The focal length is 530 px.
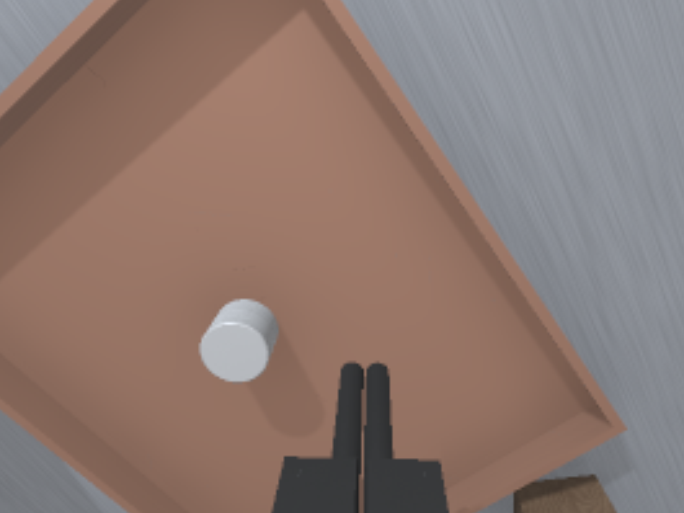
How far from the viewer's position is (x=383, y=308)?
0.851 ft

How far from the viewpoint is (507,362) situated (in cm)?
26.4

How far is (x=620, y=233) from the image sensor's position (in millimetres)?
245

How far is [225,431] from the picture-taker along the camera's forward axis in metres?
0.285

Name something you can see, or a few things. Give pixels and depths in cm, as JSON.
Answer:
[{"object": "tray", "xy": [212, 204], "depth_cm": 25.0}, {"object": "cylinder", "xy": [241, 341], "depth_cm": 23.8}]

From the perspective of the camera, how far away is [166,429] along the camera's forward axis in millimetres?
287

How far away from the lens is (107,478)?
10.88 inches
